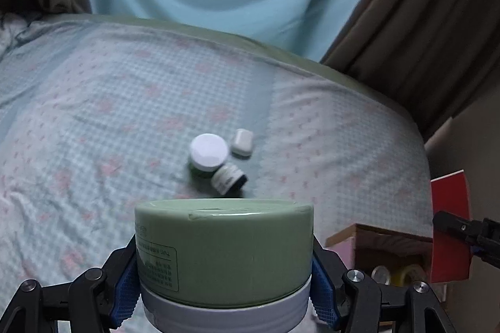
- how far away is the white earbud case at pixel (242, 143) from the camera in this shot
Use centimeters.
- 49.4 centimeters
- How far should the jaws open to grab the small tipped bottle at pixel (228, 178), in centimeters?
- 5.6 centimeters
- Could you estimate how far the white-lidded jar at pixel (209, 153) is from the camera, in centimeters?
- 43.0 centimeters
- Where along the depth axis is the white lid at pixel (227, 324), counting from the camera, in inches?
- 2.3 inches
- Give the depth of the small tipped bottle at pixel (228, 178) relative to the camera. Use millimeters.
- 416 millimeters
